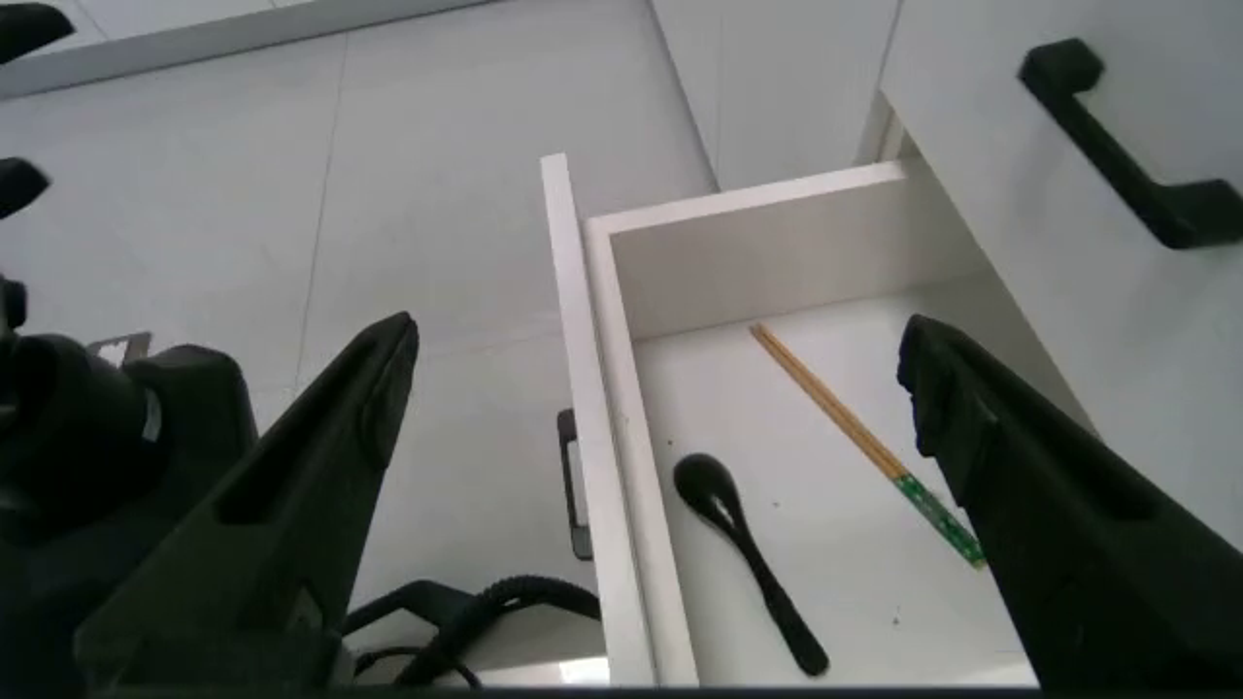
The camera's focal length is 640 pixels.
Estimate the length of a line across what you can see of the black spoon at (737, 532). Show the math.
Physical span: about 16.2 cm
Endpoints: (685, 456), (828, 662)
Span in the image = sqrt((828 - 685)^2 + (662 - 456)^2) = 251 px
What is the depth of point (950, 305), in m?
0.51
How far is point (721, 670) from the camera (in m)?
0.41
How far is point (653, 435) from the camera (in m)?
0.50
